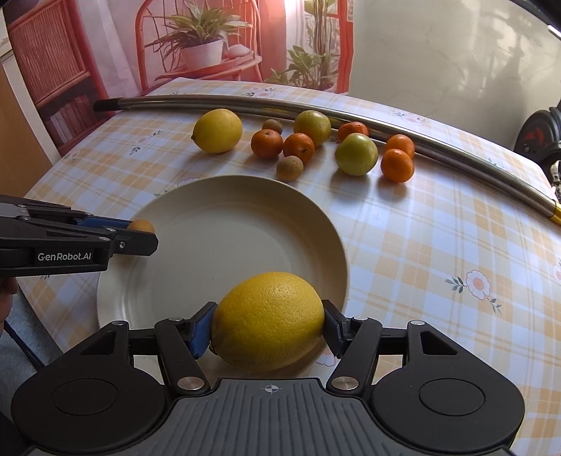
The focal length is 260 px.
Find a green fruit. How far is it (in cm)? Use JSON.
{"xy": [356, 154], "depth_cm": 24.5}
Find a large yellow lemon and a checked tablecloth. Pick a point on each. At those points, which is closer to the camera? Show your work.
Large yellow lemon: pixel (268, 321), depth ~ 10.8 cm
Checked tablecloth: pixel (438, 228), depth ~ 22.3 cm
Comparison: 10.8 < 22.3
Closer: large yellow lemon
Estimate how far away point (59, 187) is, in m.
0.32
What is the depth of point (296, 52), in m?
0.80
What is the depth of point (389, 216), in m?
0.23
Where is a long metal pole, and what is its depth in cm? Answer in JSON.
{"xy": [280, 107], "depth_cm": 33.9}
